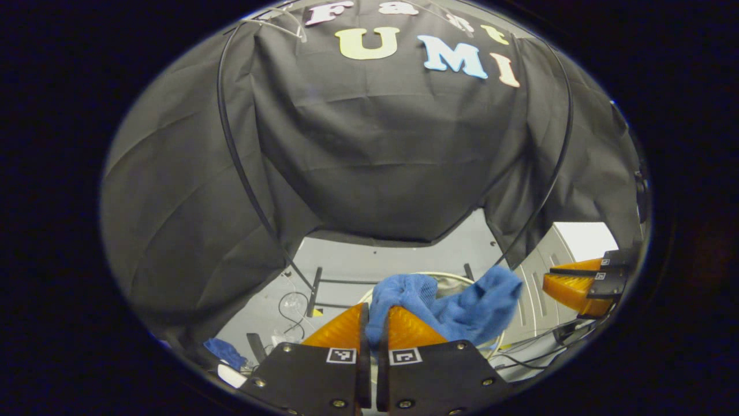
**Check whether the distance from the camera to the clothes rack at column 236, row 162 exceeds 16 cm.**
Yes.

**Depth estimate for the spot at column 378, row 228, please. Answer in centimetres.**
112.1

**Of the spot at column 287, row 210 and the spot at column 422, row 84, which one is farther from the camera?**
spot at column 287, row 210

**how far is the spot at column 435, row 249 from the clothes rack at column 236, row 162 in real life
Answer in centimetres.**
112.3

